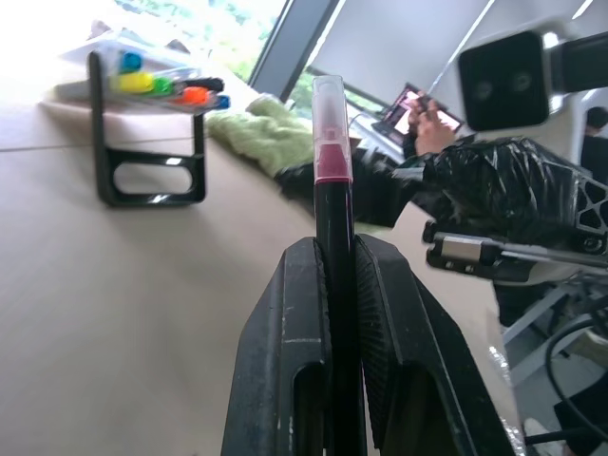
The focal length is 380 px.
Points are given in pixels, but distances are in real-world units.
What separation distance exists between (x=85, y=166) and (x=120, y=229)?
70 mm

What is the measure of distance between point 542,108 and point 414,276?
120 millimetres

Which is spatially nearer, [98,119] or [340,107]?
[340,107]

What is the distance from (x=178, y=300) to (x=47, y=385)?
75 millimetres

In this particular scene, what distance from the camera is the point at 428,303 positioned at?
0.068 metres

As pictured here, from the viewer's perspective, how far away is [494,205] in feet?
0.480

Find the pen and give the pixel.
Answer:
(332, 190)

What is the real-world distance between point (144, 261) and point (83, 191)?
2.81 inches

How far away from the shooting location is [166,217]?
26.6 centimetres

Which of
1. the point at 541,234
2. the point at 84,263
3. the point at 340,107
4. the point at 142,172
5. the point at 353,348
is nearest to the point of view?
the point at 353,348

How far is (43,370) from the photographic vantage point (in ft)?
0.465

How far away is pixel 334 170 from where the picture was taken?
0.094m

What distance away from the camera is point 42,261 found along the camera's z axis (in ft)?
0.596

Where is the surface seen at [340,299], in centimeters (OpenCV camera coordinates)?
(0.8, 1.5, 8.0)

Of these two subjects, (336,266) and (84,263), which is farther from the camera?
(84,263)

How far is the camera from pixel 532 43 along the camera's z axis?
0.483 ft

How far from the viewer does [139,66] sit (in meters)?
0.219

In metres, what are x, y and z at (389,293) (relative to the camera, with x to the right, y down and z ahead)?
(0.015, 0.011, 0.068)
